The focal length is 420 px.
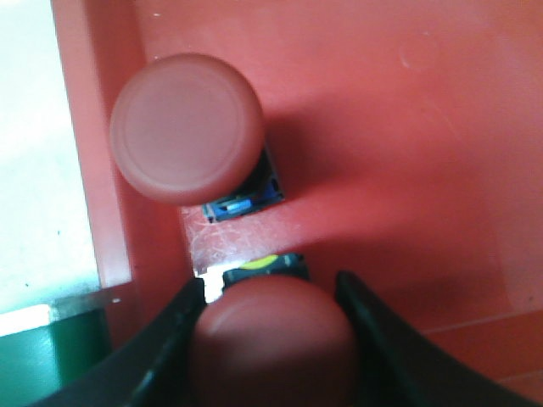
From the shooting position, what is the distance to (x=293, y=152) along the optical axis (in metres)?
0.176

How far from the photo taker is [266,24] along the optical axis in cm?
18.4

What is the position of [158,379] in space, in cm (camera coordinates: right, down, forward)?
(-1.8, 3.1, 6.9)

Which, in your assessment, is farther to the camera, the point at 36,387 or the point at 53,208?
the point at 53,208

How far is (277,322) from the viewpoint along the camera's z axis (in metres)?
0.083

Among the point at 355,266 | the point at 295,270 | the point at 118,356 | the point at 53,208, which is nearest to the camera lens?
the point at 118,356

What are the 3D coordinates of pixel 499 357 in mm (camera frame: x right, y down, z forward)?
(76, 54, 139)

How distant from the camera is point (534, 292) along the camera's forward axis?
15.8cm

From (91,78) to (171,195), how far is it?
8.5 cm

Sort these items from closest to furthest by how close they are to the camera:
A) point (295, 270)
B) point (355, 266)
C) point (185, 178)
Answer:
point (185, 178) < point (295, 270) < point (355, 266)

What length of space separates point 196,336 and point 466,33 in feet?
0.529

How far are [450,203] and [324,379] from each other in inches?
4.30

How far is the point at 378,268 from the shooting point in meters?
0.166

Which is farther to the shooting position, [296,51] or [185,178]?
[296,51]

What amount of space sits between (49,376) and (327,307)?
0.242 feet

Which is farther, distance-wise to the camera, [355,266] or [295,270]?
[355,266]

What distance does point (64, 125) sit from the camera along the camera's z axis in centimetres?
19.1

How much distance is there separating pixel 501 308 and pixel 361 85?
103 millimetres

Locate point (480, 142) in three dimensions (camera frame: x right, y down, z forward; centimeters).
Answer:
(8.4, -2.0, 16.7)

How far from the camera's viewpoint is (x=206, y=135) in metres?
0.100

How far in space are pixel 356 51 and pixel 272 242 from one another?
0.290ft

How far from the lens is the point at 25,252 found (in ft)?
0.610

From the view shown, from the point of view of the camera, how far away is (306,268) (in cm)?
14.7
